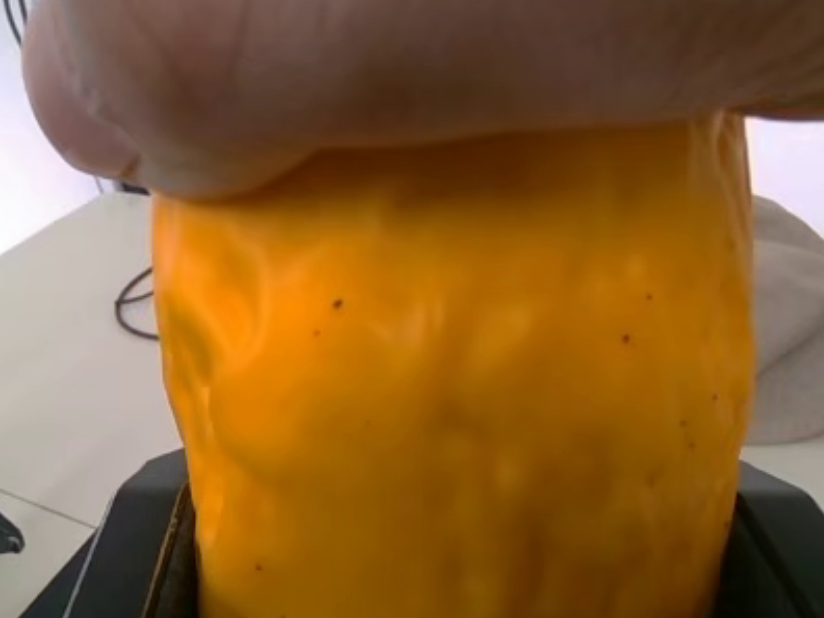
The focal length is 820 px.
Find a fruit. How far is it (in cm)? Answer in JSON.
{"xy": [460, 363], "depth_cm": 5.6}
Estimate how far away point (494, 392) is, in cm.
5.7
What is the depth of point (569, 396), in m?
0.057
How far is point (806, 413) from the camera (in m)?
0.409
